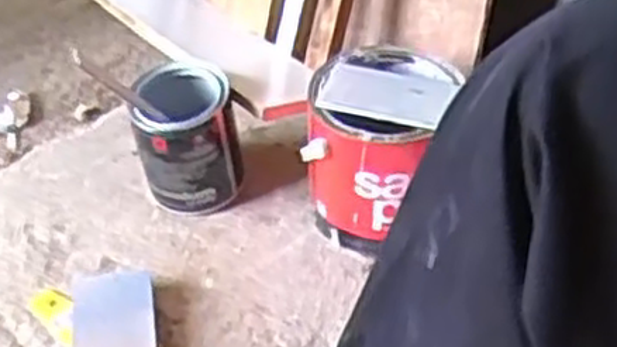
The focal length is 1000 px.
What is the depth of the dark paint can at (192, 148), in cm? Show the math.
Opposite edges: (185, 64), (185, 214)
Actual size ≈ 16.1 cm
Apparent size = 214 - 64 = 150 px
Distance = focal length · actual size / apparent size = 1000 · 16.1 / 150 = 107.3 cm
